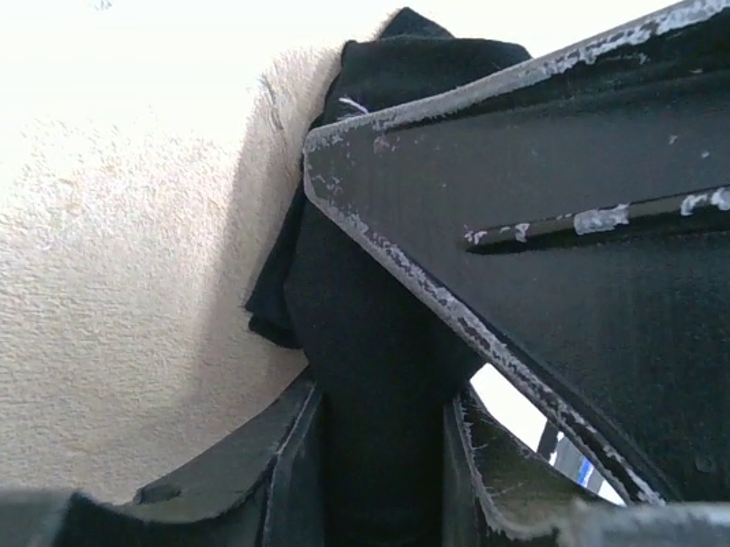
How far back from the lens is the point at 169,131?
1) 7 centimetres
2) 11 centimetres
3) 15 centimetres
2)
Tell me if the point at 512,306 is beyond 10 centimetres from the camera.
1) No
2) Yes
1)
Find the distance between the point at 386,141 and the point at 512,306. No need to be exact.
3 centimetres
